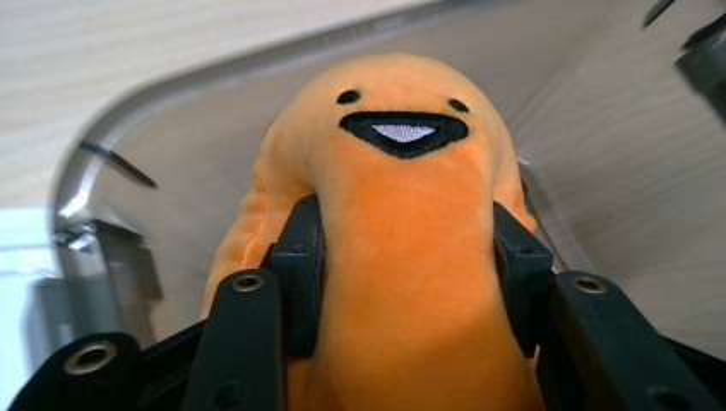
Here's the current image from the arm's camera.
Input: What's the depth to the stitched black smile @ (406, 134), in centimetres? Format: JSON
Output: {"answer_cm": 9.1}
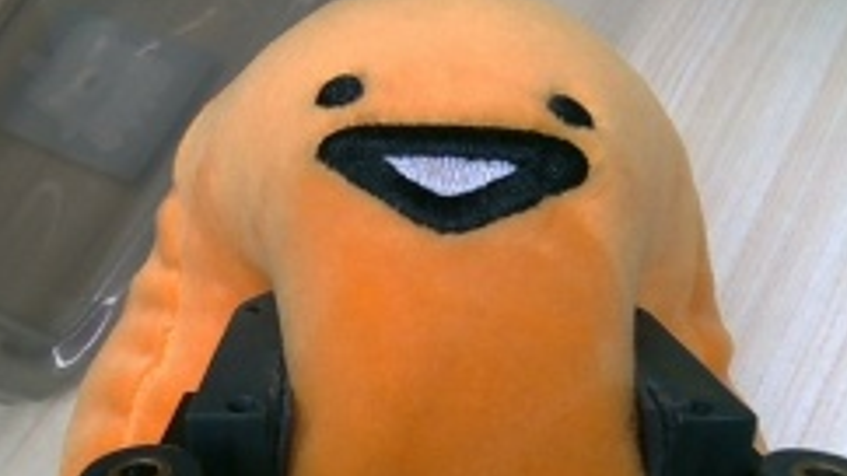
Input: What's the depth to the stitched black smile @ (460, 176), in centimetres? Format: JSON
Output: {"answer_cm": 9.1}
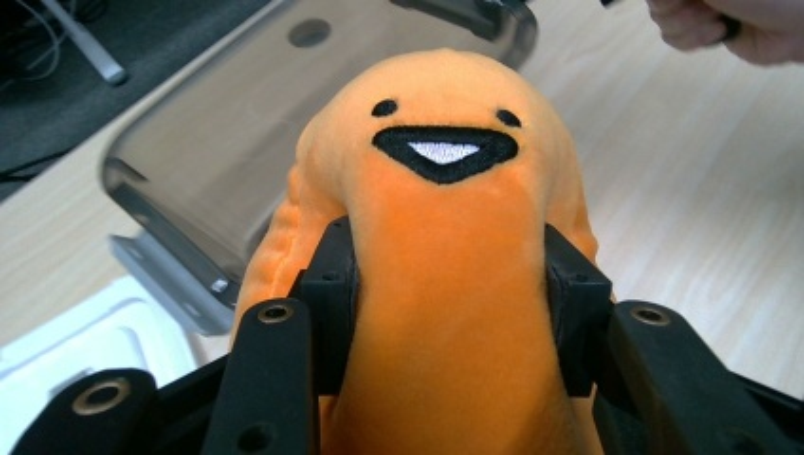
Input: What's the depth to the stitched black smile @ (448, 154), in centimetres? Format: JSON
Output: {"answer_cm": 9.2}
